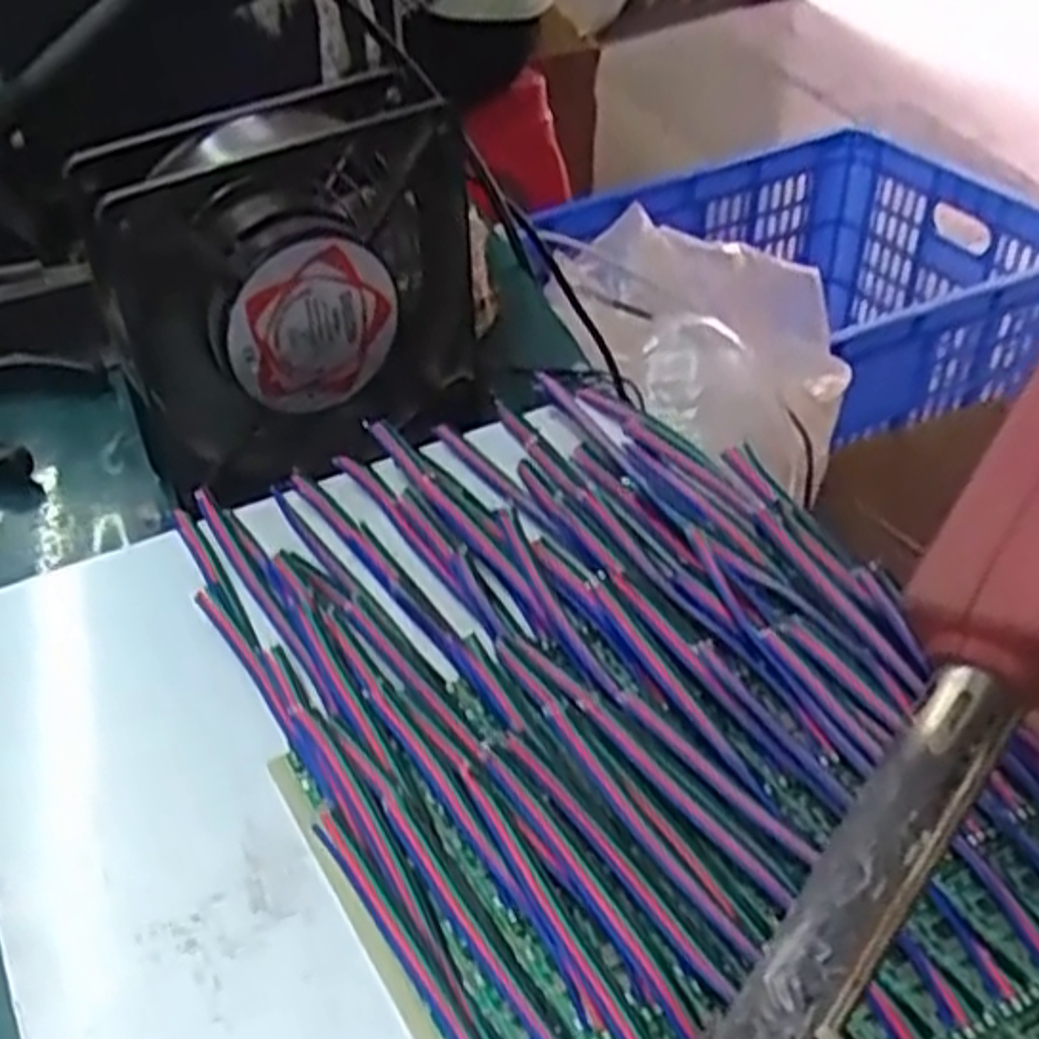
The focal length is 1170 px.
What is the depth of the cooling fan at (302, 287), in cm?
40.2
